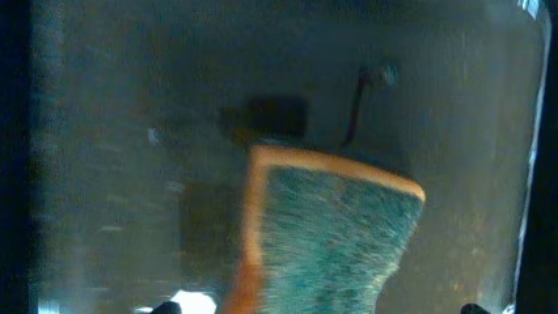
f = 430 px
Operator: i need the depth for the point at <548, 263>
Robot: Around 0.14 m
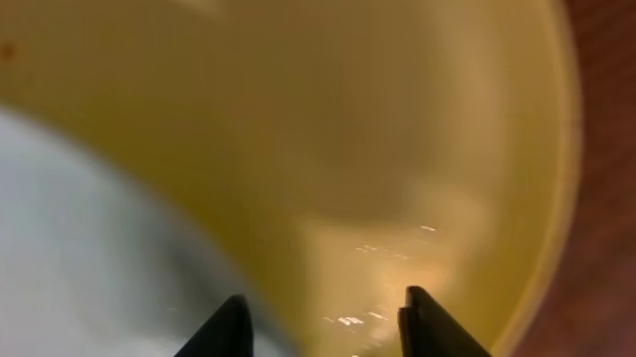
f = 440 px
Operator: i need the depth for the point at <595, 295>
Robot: Around 0.13 m
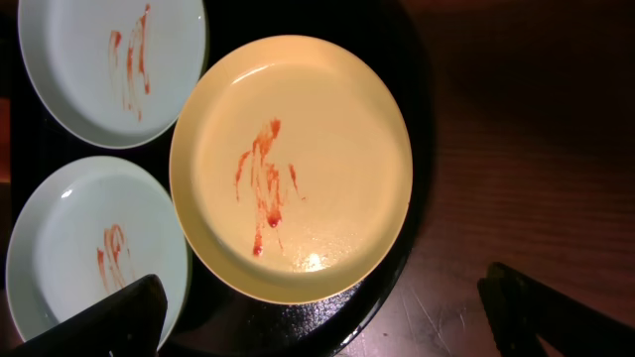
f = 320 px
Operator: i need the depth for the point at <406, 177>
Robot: Around 0.20 m
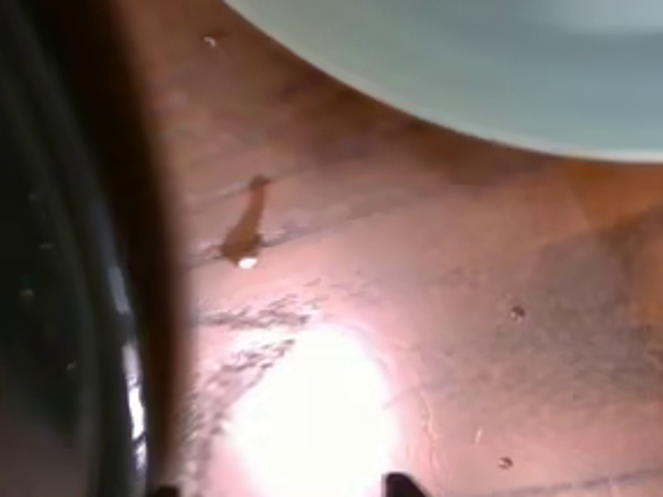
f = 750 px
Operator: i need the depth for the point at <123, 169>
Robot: Around 0.15 m
